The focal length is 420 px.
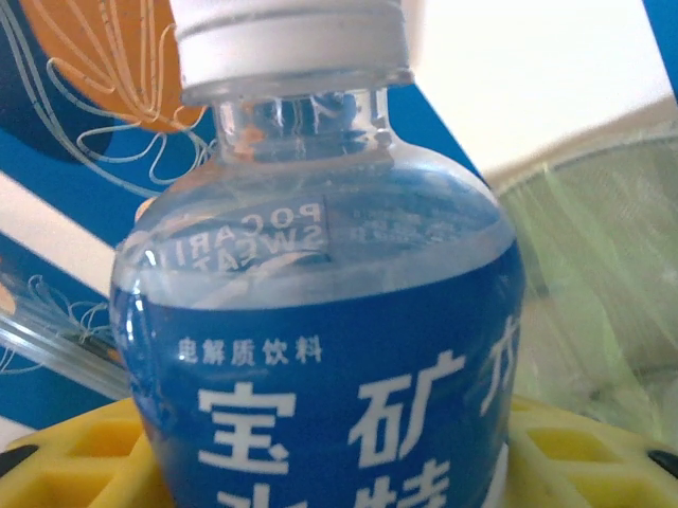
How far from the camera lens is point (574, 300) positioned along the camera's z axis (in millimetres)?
365

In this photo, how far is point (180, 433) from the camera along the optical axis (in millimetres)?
54

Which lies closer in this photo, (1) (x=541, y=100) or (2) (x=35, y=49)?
(1) (x=541, y=100)

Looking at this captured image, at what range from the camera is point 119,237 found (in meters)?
0.489

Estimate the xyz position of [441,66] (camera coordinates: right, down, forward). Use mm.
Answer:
(68, -122, 269)

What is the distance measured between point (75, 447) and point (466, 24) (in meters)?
0.276

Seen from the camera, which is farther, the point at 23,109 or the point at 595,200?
the point at 23,109

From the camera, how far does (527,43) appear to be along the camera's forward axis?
24.9 centimetres

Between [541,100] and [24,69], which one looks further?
[24,69]

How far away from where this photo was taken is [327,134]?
0.066m

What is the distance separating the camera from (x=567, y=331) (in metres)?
0.389

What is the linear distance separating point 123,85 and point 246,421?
36.1 centimetres

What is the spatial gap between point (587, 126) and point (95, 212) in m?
0.477

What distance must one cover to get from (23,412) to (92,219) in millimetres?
473

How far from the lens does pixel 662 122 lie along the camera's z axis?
265 mm

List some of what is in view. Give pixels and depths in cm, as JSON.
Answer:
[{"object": "blue-label bottle", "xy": [319, 318], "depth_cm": 4.8}]

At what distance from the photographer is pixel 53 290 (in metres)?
0.630

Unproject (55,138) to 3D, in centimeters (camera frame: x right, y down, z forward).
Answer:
(-26.7, -11.0, 39.1)
